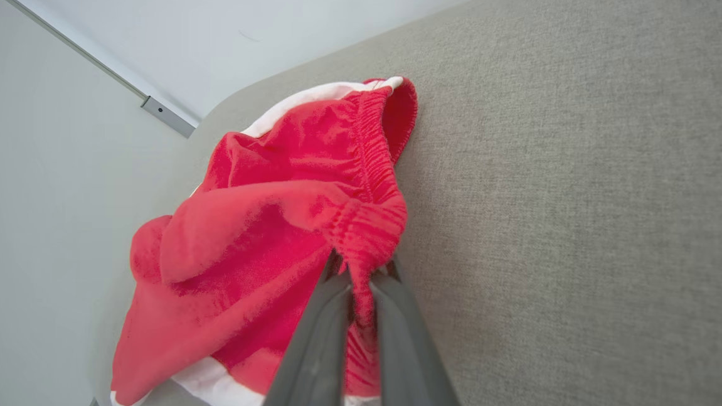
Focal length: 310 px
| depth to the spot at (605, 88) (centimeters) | 14 |
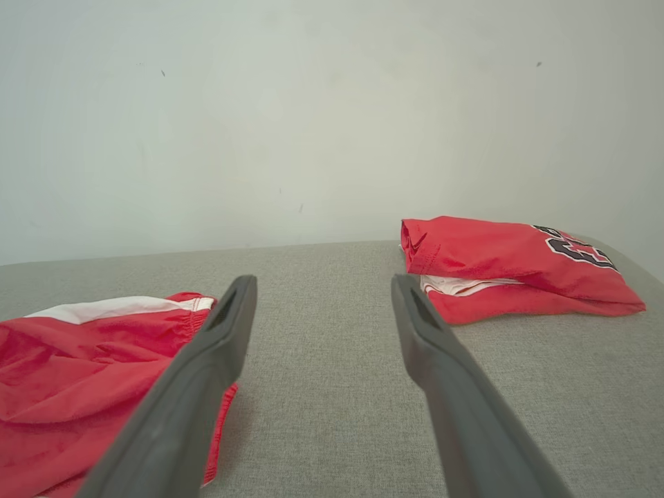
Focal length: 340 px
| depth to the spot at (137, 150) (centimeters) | 57 |
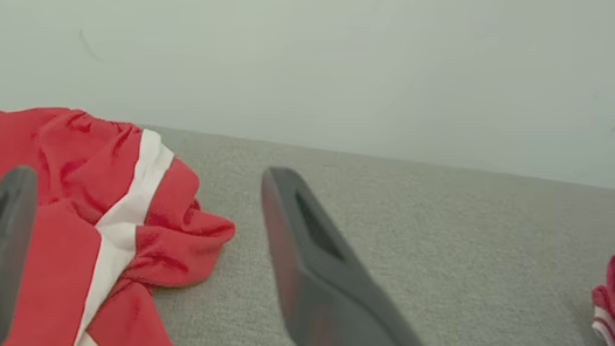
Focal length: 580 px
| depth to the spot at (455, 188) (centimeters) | 46 |
